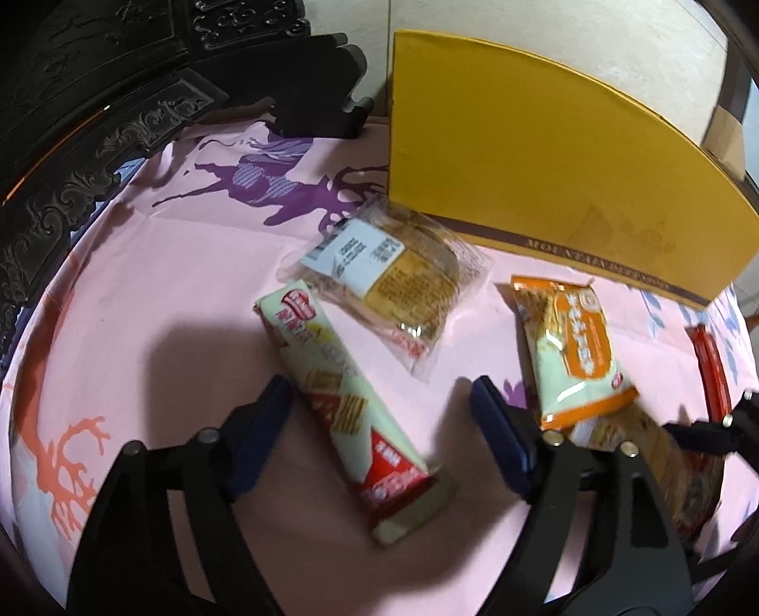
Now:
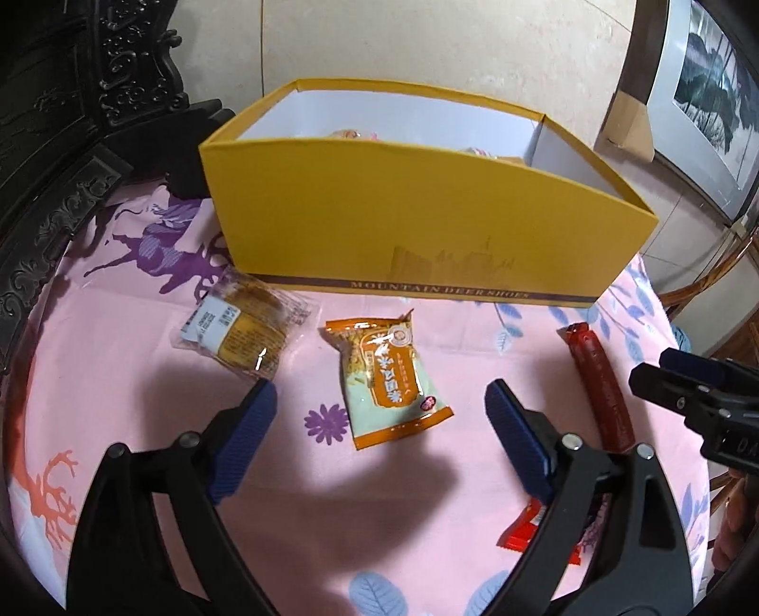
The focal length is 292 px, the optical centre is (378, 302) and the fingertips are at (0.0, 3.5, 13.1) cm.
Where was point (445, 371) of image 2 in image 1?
[619, 350]
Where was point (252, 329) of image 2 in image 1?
[420, 272]
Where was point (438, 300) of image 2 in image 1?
[599, 277]
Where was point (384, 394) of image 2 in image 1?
[577, 364]
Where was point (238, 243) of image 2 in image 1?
[411, 165]
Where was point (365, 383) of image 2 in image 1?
[558, 349]
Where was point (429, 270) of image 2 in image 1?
[608, 240]
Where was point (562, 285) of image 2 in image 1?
[693, 282]
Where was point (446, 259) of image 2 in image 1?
[626, 230]
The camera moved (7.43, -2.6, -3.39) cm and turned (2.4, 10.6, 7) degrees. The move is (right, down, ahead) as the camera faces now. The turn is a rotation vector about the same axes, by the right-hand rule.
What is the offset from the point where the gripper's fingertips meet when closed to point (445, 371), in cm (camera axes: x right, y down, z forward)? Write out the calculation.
Same point in image 1: (619, 350)
Lens distortion: too large to triangulate
Depth by eye ≈ 18.6 cm
Right of the camera ≈ 4.4 cm
Down from the camera ≈ 4.6 cm
Offset = (right, down, depth) − fingertips = (4.4, 4.6, 18.6) − (0.0, 3.5, 13.1) = (4.4, 1.1, 5.5) cm
Between the fingers? no
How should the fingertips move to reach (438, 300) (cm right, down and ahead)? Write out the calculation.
Same point in image 1: (599, 277)
Lens distortion: too large to triangulate
Depth by eye ≈ 22.3 cm
Right of the camera = (x − centre x) × depth ÷ focal length = (438 − 378) × 22.3 ÷ 292 = 4.6 cm
Down from the camera = (y − centre y) × depth ÷ focal length = (300 − 302) × 22.3 ÷ 292 = -0.2 cm
Offset = (right, down, depth) − fingertips = (4.6, -0.2, 22.3) − (0.0, 3.5, 13.1) = (4.6, -3.7, 9.2) cm
Between the fingers? no
